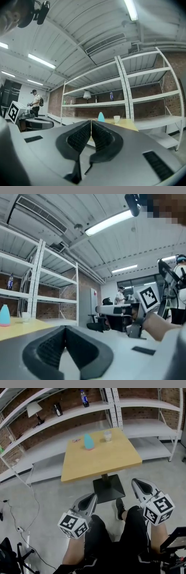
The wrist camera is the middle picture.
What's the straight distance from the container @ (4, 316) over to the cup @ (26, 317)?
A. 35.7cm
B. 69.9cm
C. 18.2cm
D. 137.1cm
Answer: C
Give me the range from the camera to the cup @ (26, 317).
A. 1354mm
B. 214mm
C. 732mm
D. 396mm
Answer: D
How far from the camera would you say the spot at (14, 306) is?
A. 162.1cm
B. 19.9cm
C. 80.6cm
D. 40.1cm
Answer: C
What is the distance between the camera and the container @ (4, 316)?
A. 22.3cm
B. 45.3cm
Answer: A
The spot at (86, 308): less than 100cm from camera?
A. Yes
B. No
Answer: B
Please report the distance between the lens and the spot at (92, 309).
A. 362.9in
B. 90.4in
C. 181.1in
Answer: B
